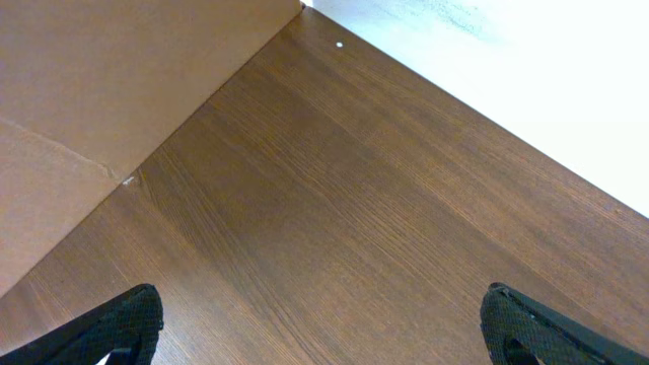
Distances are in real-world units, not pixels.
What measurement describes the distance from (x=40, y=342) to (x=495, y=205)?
484 millimetres

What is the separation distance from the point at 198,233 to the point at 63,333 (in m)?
0.440

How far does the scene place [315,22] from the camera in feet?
1.917

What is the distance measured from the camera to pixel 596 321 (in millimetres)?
395

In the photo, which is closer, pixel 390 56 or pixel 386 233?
pixel 386 233

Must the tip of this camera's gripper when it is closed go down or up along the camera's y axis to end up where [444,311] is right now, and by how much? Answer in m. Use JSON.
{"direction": "down", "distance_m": 0.129}

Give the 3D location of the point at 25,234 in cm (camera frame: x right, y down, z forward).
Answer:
(-41.3, 7.1, 44.9)

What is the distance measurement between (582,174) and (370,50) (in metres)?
0.366

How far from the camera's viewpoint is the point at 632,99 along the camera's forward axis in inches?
12.88

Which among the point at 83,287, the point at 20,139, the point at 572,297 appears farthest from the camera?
the point at 83,287

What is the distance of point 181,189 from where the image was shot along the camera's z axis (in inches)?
19.95

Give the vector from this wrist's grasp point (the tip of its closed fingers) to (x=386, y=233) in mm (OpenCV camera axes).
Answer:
(85, 35, 358)

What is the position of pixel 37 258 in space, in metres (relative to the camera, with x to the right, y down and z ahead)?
(-0.431, 0.111, 0.486)

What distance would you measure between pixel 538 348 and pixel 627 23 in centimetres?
34.5

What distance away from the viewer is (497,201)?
1.485 ft

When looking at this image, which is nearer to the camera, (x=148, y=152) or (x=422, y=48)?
(x=422, y=48)

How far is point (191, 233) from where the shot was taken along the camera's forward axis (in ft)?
1.582

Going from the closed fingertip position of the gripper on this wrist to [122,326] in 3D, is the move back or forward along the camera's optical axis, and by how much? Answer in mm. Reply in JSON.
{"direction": "back", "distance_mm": 19}

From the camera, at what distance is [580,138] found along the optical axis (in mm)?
407

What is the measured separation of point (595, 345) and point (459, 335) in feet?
1.299

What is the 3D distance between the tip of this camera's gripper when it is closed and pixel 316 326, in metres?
0.363

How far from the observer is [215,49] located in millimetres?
504

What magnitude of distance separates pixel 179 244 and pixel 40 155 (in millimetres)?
201

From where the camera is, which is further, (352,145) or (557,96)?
(352,145)

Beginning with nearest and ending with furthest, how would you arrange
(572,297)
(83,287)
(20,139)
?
(20,139) → (572,297) → (83,287)

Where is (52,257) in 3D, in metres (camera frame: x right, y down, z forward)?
(-0.415, 0.111, 0.493)

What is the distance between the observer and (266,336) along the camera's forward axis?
42.7 cm
